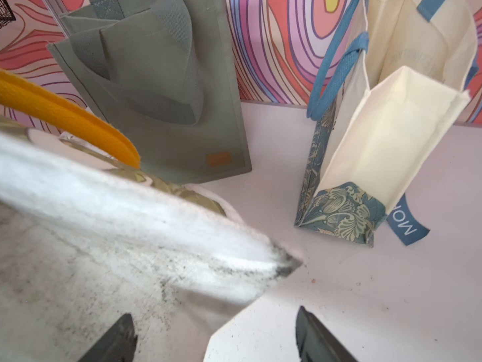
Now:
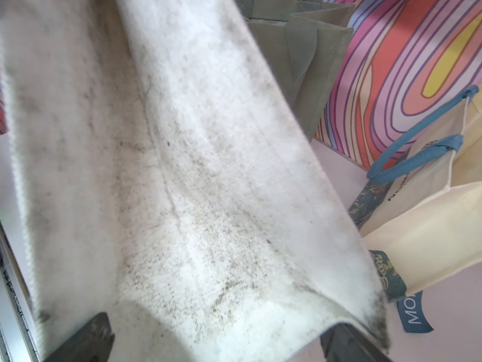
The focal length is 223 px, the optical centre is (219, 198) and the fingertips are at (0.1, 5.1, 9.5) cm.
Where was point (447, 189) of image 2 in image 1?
[367, 94]
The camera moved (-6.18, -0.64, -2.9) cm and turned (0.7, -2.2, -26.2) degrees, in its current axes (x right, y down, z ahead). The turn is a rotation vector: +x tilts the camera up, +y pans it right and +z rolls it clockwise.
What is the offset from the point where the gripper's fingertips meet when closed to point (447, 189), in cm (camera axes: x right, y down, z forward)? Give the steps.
In image 1: (367, 94)
Lens distortion: small, but non-square pixels can throw off triangulation
Depth by eye ~ 21.9 cm
Right of the camera = (x - centre x) * depth / focal length = (447 - 219) * 21.9 / 223 = 22.4 cm
Down from the camera = (y - centre y) * depth / focal length = (189 - 198) * 21.9 / 223 = -0.9 cm
Offset = (right, down, depth) - fingertips = (22.4, -0.9, 21.9) - (0.1, 5.1, 9.5) = (22.3, -6.0, 12.4) cm
Between the fingers? no
